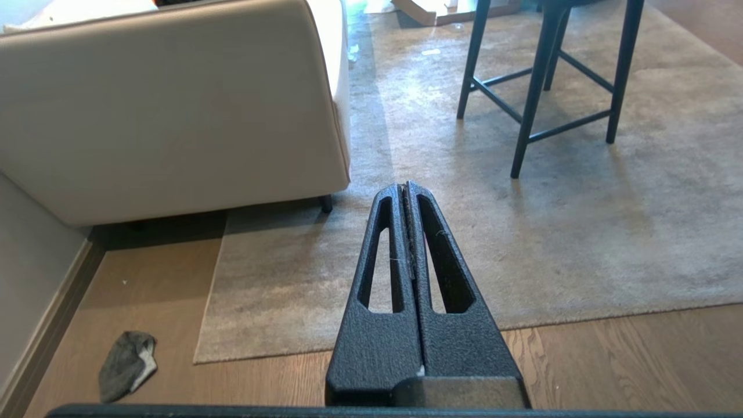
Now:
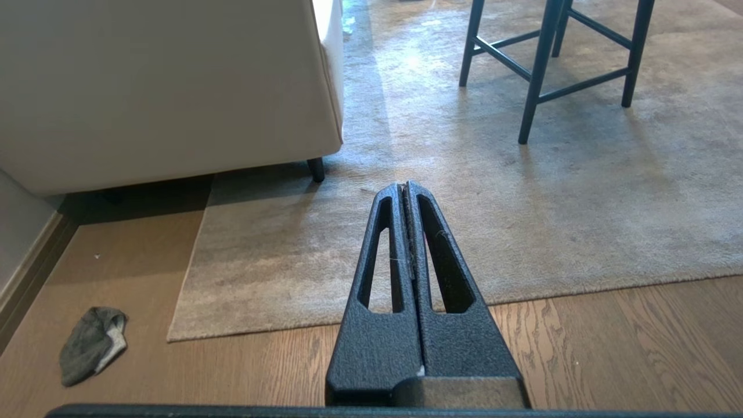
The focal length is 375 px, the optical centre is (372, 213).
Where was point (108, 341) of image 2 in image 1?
[141, 363]
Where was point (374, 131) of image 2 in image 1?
[377, 162]
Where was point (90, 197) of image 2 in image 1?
[115, 223]
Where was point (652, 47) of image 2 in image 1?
[636, 83]
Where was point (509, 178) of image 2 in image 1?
[502, 212]
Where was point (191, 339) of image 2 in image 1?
[215, 362]
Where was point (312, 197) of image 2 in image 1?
[321, 228]
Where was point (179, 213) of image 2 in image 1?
[198, 240]
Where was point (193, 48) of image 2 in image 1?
[220, 108]
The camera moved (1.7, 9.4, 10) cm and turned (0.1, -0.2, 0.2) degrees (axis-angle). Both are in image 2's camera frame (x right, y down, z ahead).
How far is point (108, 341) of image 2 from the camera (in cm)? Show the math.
In image 1: (141, 363)
Lens distortion: small
Corrected for the turn = (141, 363) rotated by (-0.1, 0.2, -0.2) degrees = (143, 364)
Shift in x = 143 - 108 = 35 px
Pixels from centre = 143 - 372 = -229 px
Depth = (focal length × move right - pixels from centre × move ahead) / shift = (375 × 1.7 - (-229) × 10) / 35 = (637.5 - (-2290)) / 35 = 2927.5 / 35 = 83.6 cm
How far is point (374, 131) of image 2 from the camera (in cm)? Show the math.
In image 1: (377, 162)
Lens distortion: small
Corrected for the turn = (377, 162) rotated by (-0.1, 0.2, -0.2) degrees = (378, 163)
Shift in y = 163 - 131 = 32 px
Pixels from centre = 163 - 213 = -50 px
Depth = (focal length × move down - pixels from centre × move ahead) / shift = (375 × 9.4 - (-50) × 10) / 32 = (3525 - (-500)) / 32 = 4025 / 32 = 125.8 cm
